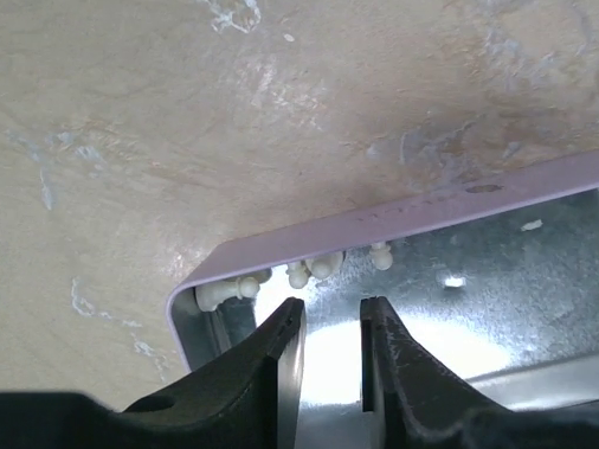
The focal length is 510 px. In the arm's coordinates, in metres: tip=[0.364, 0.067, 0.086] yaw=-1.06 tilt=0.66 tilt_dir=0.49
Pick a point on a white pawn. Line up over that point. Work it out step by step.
White pawn: at (213, 295)
Where the gripper would land: (344, 252)
Gap right in the image ≈ -0.052 m
Gap up in the image ≈ -0.013 m
Image right, in the arm's axes = (cos(yaw), sin(yaw)) = (cos(-1.06), sin(-1.06)) = (0.489, -0.872)
Image up, in the arm's axes = (-sin(yaw), cos(yaw)) = (0.872, 0.489)
Move = gap right × image right + gap up × image up = -0.052 × (0.489, -0.872) + (-0.013) × (0.872, 0.489) = (-0.037, 0.039) m
New position = tip + move = (0.364, 0.067) + (-0.037, 0.039) = (0.327, 0.106) m
Distance to move = √((-0.037)² + 0.039²) = 0.054 m
Lined up already (within 0.02 m)? 0.054 ≥ 0.02, so no
